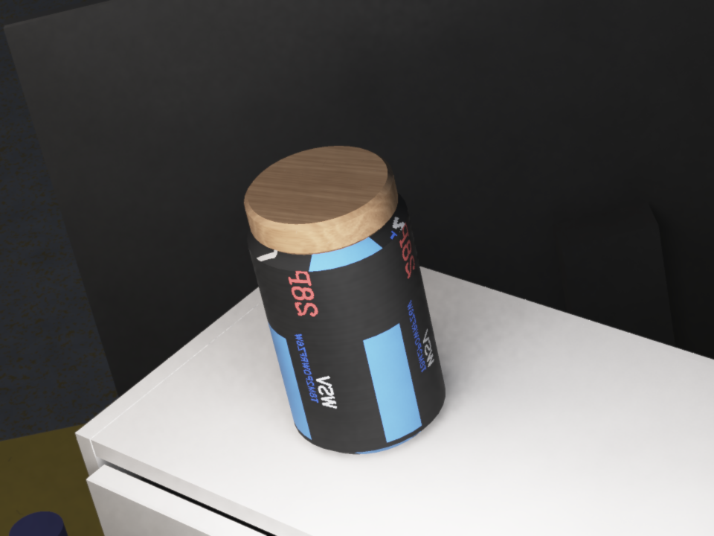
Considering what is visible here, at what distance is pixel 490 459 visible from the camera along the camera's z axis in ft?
3.130

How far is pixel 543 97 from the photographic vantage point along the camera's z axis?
122.1 centimetres

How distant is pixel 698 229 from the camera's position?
128.1 cm

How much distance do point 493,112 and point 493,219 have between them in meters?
0.069

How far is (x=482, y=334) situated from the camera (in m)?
1.030

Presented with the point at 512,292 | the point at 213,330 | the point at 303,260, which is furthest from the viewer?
the point at 512,292

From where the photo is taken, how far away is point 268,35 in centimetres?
117.8

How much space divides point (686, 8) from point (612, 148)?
0.090 m

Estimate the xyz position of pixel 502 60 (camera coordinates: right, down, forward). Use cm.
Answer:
(7.8, -11.1, 120.6)

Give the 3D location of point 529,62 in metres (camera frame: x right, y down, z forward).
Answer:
(0.093, -0.110, 1.209)

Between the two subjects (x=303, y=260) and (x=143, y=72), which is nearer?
(x=303, y=260)

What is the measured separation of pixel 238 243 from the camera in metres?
1.243

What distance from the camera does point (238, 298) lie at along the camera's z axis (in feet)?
4.142

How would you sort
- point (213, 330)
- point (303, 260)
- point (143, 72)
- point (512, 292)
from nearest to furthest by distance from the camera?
1. point (303, 260)
2. point (213, 330)
3. point (143, 72)
4. point (512, 292)

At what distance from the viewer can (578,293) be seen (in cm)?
126.1

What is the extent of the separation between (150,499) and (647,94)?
395 mm

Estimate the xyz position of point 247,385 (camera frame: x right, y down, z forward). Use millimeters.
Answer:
(-50, 54, 1032)

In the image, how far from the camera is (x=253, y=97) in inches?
47.09

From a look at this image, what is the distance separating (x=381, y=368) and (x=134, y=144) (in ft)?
1.011

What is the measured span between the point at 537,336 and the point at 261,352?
5.14 inches

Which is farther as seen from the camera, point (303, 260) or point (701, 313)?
point (701, 313)

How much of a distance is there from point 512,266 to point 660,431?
338mm
